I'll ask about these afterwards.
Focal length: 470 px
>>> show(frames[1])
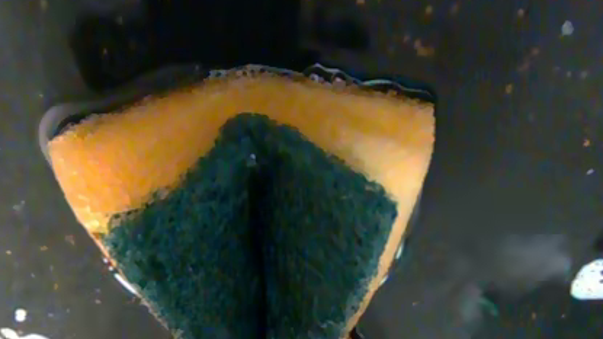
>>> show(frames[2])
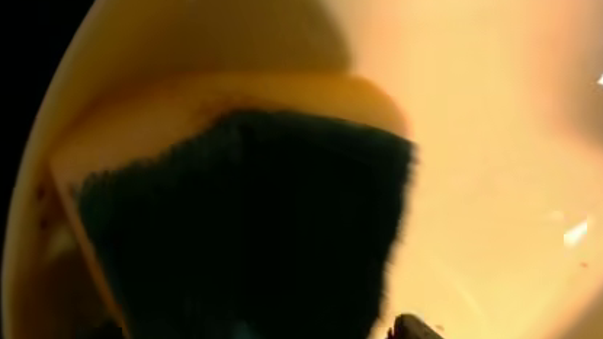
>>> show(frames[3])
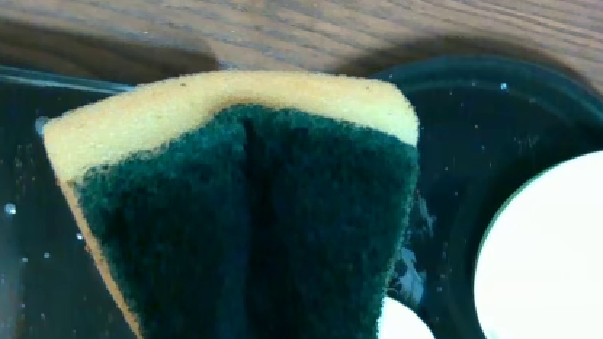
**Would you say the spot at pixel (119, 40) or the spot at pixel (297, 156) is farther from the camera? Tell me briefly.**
The spot at pixel (119, 40).

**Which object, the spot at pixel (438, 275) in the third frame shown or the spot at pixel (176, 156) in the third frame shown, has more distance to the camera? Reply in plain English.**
The spot at pixel (438, 275) in the third frame shown, by depth.

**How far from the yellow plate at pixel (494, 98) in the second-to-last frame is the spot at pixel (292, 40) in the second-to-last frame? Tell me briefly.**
0.054 m

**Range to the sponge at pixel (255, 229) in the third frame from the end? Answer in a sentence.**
It's about 0.071 m away.

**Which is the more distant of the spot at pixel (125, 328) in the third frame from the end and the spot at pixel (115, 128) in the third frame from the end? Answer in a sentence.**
The spot at pixel (125, 328) in the third frame from the end is the more distant one.

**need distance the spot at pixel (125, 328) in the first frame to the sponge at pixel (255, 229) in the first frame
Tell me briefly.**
0.049 m or so.

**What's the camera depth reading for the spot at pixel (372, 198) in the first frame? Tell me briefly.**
Somewhere near 0.068 m.

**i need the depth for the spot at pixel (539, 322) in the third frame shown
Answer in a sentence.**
I'd say 0.385 m.

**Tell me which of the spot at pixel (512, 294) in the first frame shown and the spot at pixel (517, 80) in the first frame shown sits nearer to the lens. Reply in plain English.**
The spot at pixel (517, 80) in the first frame shown, it seems.

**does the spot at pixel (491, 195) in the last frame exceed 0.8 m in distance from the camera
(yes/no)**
No

